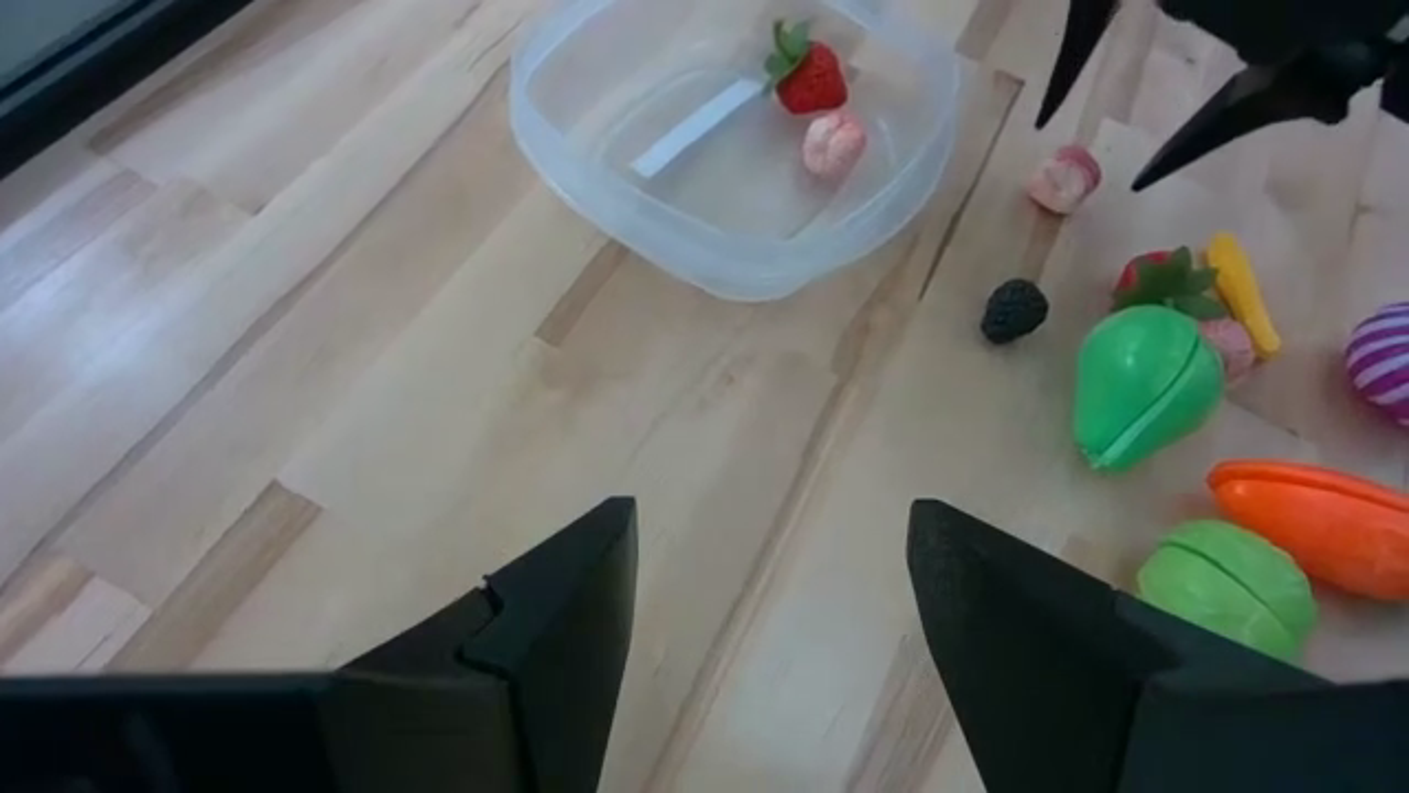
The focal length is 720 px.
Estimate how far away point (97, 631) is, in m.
0.22
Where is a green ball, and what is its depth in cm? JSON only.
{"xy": [1220, 576], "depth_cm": 22.5}
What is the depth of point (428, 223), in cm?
30.1
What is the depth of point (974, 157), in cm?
34.6
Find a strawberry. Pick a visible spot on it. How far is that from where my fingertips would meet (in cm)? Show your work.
Where the fingertips would meet: pixel (776, 529), depth: about 11.0 cm
Strawberry: pixel (804, 67), depth: about 32.3 cm
Forward = object depth - fingertip depth = 32.3 - 11.0 = 21.3 cm
Right of the fingertips: about 3.3 cm
Down from the fingertips: about -17.2 cm
Distance = sqrt(forward^2 + right^2 + down^2) = sqrt(21.3^2 + 3.3^2 + (-17.2)^2) = 27.6 cm
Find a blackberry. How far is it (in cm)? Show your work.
Location: (1016, 316)
Edges: (1014, 280), (1014, 340)
Size in pixels = 340 - 280 = 60 px
Actual size: about 2.4 cm
Distance = focal length * actual size / size in pixels = 720 * 2.4 / 60 = 28.8 cm
